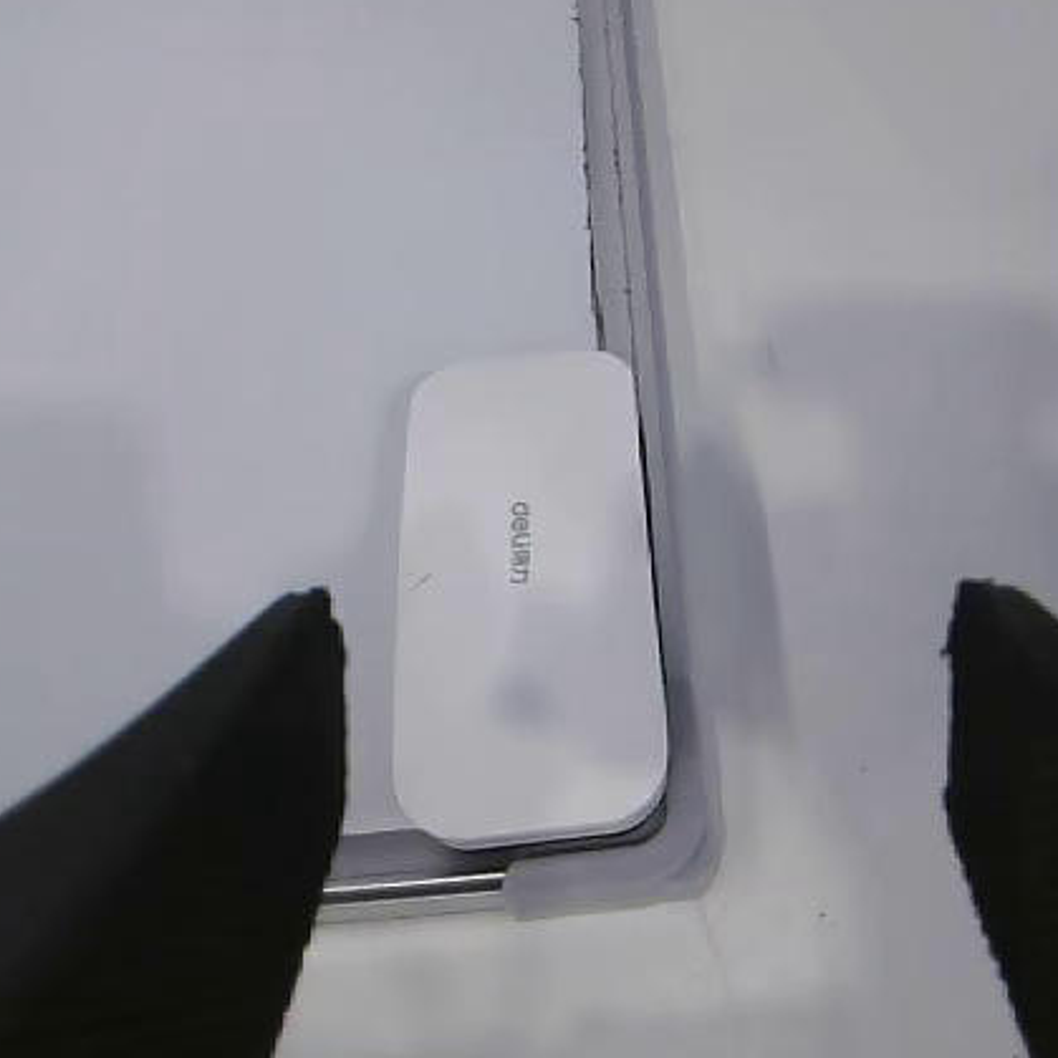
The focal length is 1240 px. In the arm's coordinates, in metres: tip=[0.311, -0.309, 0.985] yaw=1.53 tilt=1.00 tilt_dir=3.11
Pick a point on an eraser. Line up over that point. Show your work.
Eraser: at (534, 594)
Where the gripper would land: (635, 973)
Offset right in the picture: about -0.023 m
Offset up in the picture: about 0.076 m
Picture right, in the arm's axes = (cos(yaw), sin(yaw)) = (cos(1.53), sin(1.53)) = (0.041, 0.999)
Picture up, in the arm's axes = (-sin(yaw), cos(yaw)) = (-0.999, 0.041)
Move = offset right * picture right + offset up * picture up = -0.023 * (0.041, 0.999) + 0.076 * (-0.999, 0.041) = (-0.077, -0.020) m
Target = tip + move = (0.311, -0.309) + (-0.077, -0.020) = (0.234, -0.329) m
Distance to move = sqrt((-0.077)^2 + (-0.020)^2) = 0.080 m
Lined up before moving (within 0.02 m)? 0.080 >= 0.02, so no
